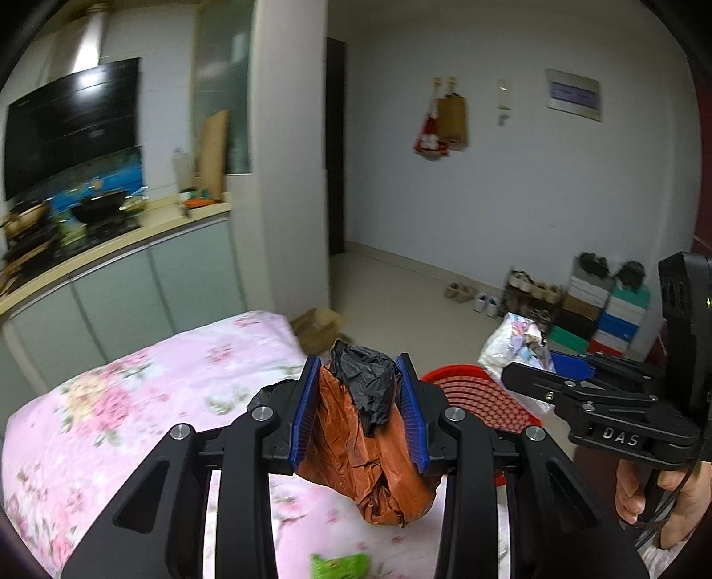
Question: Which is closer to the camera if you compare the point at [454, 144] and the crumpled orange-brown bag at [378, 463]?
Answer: The crumpled orange-brown bag at [378, 463] is the nearer one.

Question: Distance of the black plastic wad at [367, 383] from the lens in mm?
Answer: Approximately 99 millimeters.

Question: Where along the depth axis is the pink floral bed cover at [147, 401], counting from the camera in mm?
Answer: Approximately 285 millimeters.

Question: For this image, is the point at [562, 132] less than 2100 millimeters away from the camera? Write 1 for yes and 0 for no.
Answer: 1

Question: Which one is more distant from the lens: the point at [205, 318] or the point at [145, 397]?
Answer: The point at [205, 318] is more distant.

